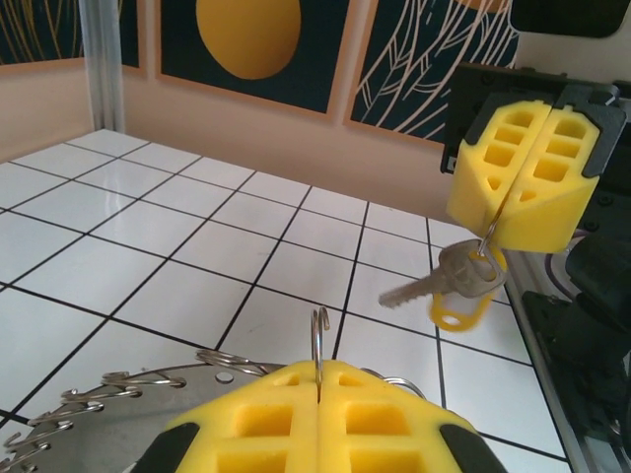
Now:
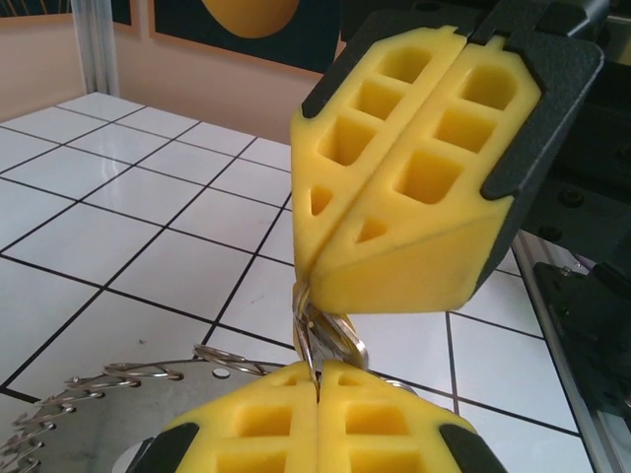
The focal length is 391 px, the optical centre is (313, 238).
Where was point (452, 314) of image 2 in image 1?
[442, 342]
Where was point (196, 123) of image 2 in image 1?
[198, 158]
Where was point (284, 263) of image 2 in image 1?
[281, 293]
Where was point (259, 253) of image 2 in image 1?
[258, 284]
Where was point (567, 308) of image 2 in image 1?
[554, 336]
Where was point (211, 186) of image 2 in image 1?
[212, 219]
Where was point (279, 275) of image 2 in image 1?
[276, 304]
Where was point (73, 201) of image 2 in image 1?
[80, 234]
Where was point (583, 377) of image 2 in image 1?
[569, 403]
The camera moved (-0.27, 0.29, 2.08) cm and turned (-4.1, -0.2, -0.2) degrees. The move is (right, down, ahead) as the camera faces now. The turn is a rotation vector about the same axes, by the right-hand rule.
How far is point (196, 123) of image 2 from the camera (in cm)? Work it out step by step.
In image 1: (198, 158)
Lens distortion: small
Without the rotation = (198, 158) rotated by (4.1, 0.2, 0.2) degrees = (198, 128)
Disparity in y = 128 - 123 = 5 px, too small to triangulate
Estimated depth ≈ 64.0 cm
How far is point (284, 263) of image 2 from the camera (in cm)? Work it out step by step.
In image 1: (281, 293)
Lens distortion: small
Without the rotation = (281, 293) rotated by (4.1, 0.2, 0.2) degrees = (282, 265)
Disparity in x = 282 - 284 = -2 px, too small to triangulate
Estimated depth ≈ 39.8 cm
